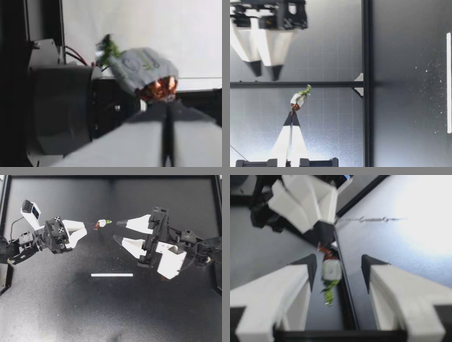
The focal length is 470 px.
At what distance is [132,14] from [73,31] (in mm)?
135

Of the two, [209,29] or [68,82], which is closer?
[68,82]

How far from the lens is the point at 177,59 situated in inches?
41.73

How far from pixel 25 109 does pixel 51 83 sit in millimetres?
54

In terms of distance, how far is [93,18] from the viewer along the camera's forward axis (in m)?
1.027

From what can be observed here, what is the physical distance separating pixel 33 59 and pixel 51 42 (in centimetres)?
7.8

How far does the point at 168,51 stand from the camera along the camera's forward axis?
1.054m

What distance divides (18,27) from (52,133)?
146mm

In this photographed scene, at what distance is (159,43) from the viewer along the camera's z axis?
3.438 ft

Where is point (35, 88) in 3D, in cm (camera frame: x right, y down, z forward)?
(-9.8, 0.7, 63.7)

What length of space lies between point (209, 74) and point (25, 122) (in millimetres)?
578

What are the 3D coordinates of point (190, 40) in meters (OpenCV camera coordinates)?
(0.177, -0.096, 1.046)

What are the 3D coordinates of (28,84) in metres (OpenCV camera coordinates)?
(-0.104, 0.001, 0.618)

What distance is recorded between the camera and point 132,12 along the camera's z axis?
1.024 m

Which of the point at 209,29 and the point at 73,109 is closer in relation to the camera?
the point at 73,109

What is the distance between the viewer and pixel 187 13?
40.44 inches

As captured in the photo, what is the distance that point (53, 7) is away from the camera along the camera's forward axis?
80.1 cm

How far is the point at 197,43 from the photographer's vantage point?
1.049 m

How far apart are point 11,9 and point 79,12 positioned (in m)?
0.398

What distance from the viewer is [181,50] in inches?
41.47

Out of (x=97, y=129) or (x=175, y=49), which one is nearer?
(x=97, y=129)
